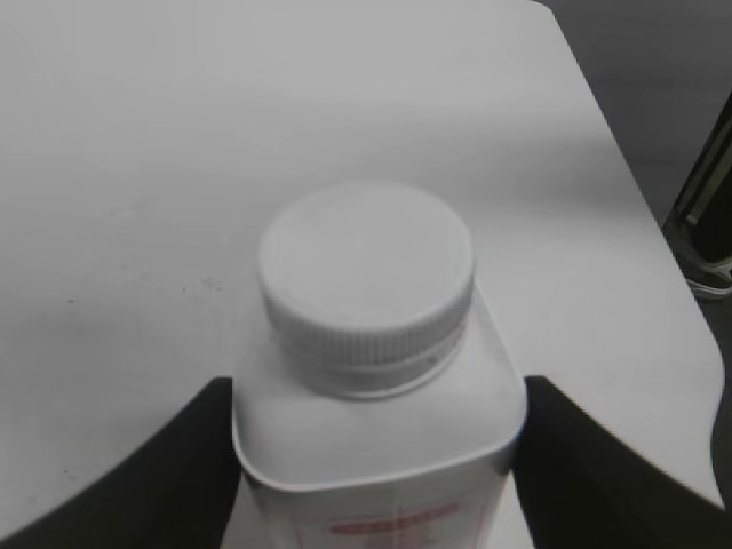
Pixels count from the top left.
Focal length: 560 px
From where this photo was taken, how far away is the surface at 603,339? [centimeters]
About 19.8 cm
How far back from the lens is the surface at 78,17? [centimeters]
About 37.8 cm
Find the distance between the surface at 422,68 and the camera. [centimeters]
About 32.9 cm
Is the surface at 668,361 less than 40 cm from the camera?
Yep
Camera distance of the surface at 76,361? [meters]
About 0.192 m
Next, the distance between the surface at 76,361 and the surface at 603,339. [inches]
About 7.1 in
